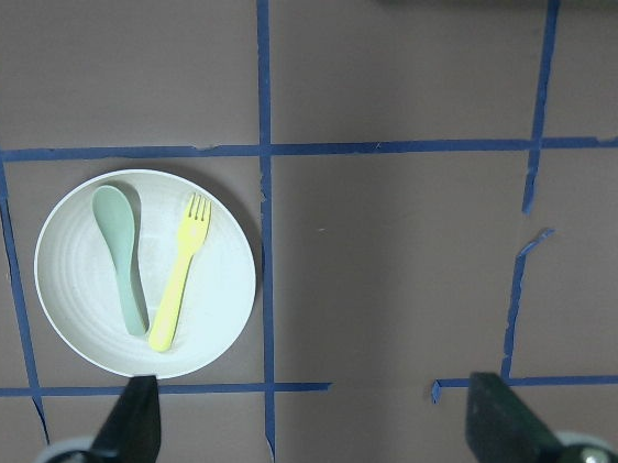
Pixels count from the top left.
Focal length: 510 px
<question>When the fork @ (x=196, y=215) is dragged toward the photo's centre, which side of it trails, left or right?
1. right
2. left</question>
<answer>2</answer>
<question>To make the centring error on the fork @ (x=196, y=215) worse, should the camera be rotated left or right?
1. right
2. left</question>
<answer>1</answer>
<question>If I poke the grey-green spoon @ (x=113, y=213) on its right side, will it slide toward the centre of the photo?
1. no
2. yes</question>
<answer>1</answer>
